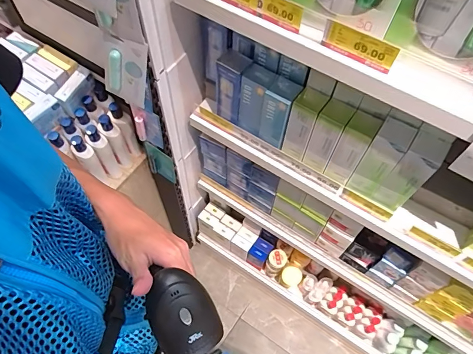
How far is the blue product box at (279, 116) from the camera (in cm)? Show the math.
Edges: (287, 79), (264, 142)
Real span ~ 13.1 cm
Span in pixels = sqrt((287 - 264)**2 + (142 - 79)**2) = 67 px
Focal length ~ 350 px
Distance = focal length * real span / span in pixels = 350 * 13.1 / 67 = 68.4 cm
